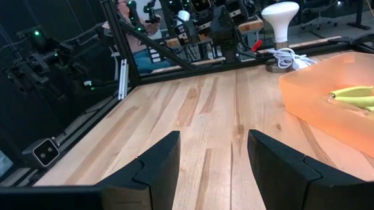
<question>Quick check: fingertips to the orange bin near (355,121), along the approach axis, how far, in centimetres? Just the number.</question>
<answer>15.0</answer>
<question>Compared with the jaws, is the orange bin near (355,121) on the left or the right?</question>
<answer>right</answer>
